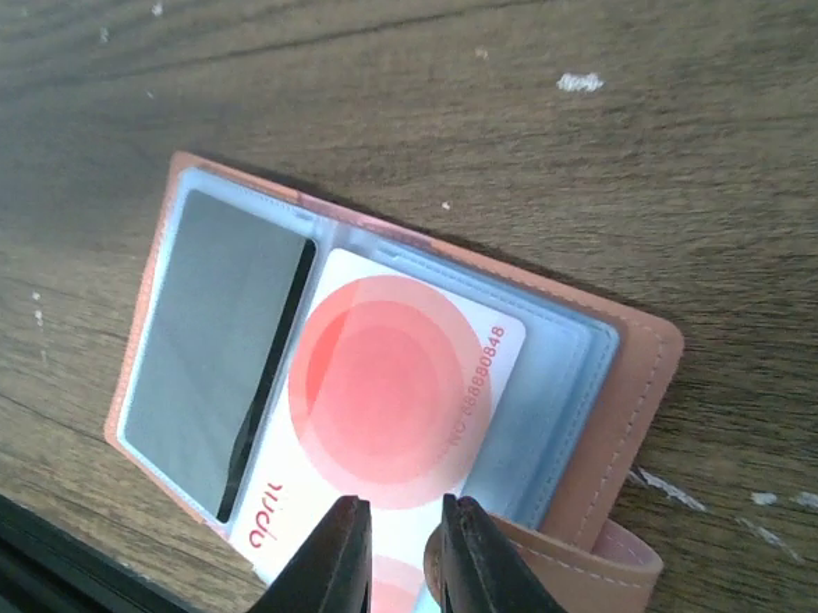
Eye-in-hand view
If a grasp were aimed at the exact centre of this view, on which side of the gripper would the card holder near (222,404) be, left or right?
Answer:
left
If you covered the half of the photo that doesn't show the part of the card holder near (222,404), which half would stay visible, right or left?
Answer:
left
